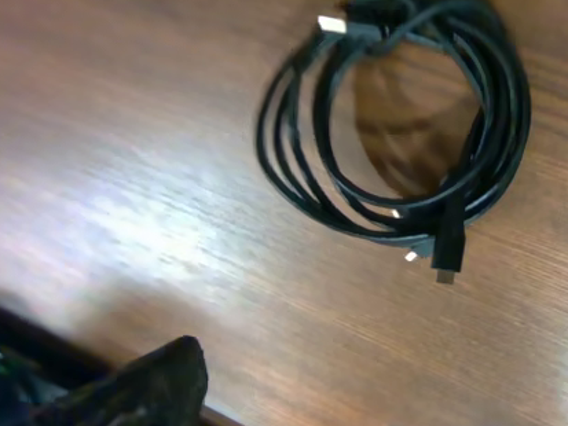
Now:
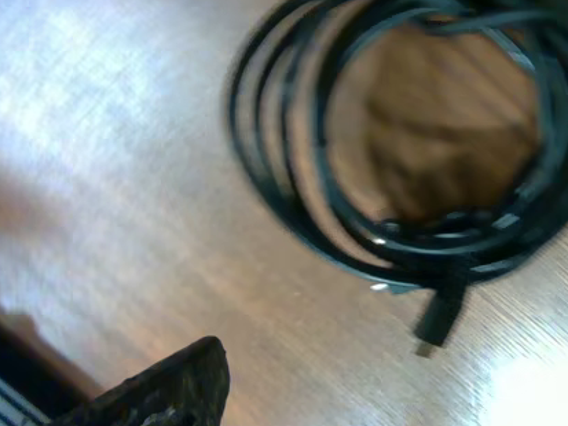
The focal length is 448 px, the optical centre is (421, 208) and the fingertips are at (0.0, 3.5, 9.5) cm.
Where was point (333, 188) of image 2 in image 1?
[341, 183]
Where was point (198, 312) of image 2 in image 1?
[294, 334]
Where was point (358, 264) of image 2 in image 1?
[378, 233]
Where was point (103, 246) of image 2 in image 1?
[215, 307]
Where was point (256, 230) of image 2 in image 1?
[313, 250]
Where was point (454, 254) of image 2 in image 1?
[444, 197]
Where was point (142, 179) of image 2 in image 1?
[227, 243]
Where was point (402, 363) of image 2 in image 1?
[456, 320]
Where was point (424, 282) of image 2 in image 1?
[430, 231]
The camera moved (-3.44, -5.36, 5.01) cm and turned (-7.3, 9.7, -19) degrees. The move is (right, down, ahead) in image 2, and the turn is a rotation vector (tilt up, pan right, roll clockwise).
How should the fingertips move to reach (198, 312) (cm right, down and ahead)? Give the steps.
In image 1: (294, 334)
Lens distortion: small
With the camera's turn undone = (294, 334) rotated by (7.3, -9.7, 19) degrees = (185, 219)
Shift in y = 219 - 312 = -93 px
Pixels from centre = 219 - 208 = 11 px
Depth = (focal length × move down - pixels from centre × move ahead) / shift = (448 × (-5.36) - 11 × 5.01) / (-93) = (-2401.28 - 55.11) / (-93) = -2456.39 / (-93) = 26.4 cm
Right of the camera = (x - centre x) × depth / focal length = (198 - 421) × 26.4 / 448 = -13.1 cm
Down from the camera = (y - centre y) × depth / focal length = (312 - 208) × 26.4 / 448 = 6.1 cm
From the fingertips = (right, down, depth) - fingertips = (-13.1, 6.1, 26.4) - (0.0, 3.5, 9.5) = (-13.1, 2.6, 16.9) cm
If I closed now, would that point be between the fingertips? no
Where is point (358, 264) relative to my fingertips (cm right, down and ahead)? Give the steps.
In image 1: (378, 233)
Lens distortion: small
With the camera's turn undone = (378, 233) rotated by (7.3, -9.7, 19) degrees = (304, 148)
Shift in y = 148 - 264 = -116 px
Pixels from centre = 148 - 208 = -60 px
Depth = (focal length × move down - pixels from centre × move ahead) / shift = (448 × (-5.36) - (-60) × 5.01) / (-116) = (-2401.28 - (-300.6)) / (-116) = -2100.68 / (-116) = 18.1 cm
Right of the camera = (x - centre x) × depth / focal length = (358 - 421) × 18.1 / 448 = -2.5 cm
Down from the camera = (y - centre y) × depth / focal length = (264 - 208) × 18.1 / 448 = 2.3 cm
From the fingertips = (right, down, depth) - fingertips = (-2.5, 2.3, 18.1) - (0.0, 3.5, 9.5) = (-2.5, -1.2, 8.6) cm
If I closed now, would that point be between the fingertips? no
